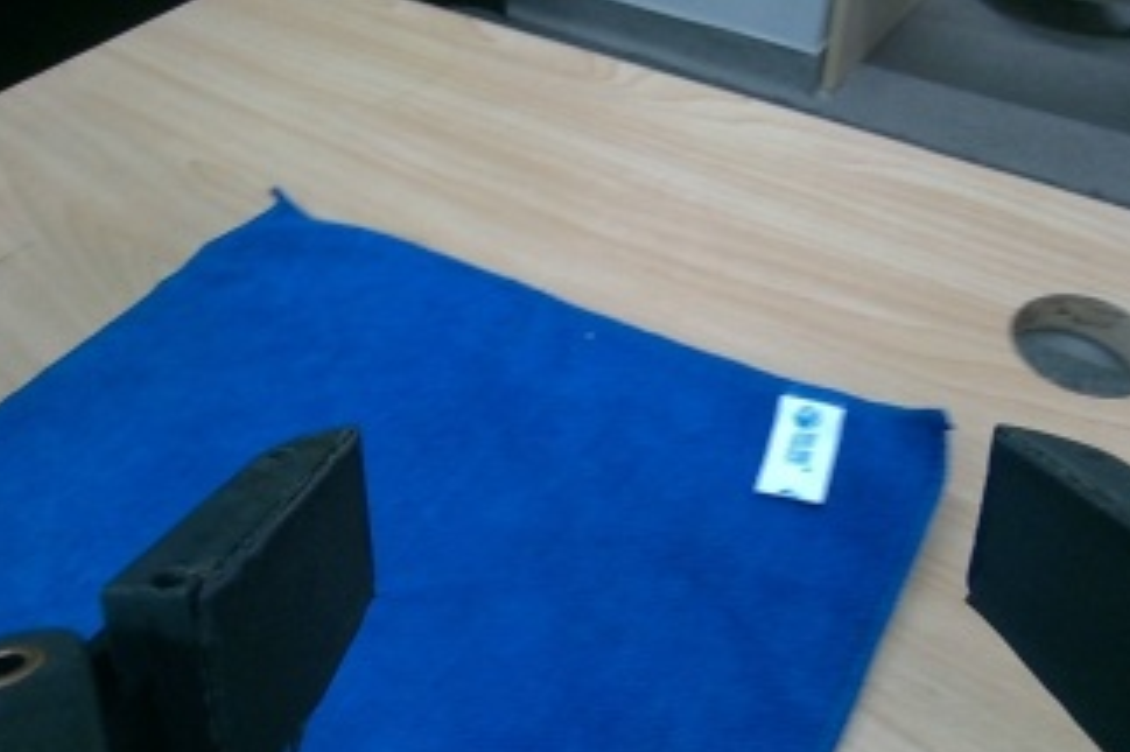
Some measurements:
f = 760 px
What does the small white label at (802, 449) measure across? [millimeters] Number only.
21
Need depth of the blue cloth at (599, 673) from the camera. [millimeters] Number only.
203
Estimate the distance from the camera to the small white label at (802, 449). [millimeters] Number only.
240
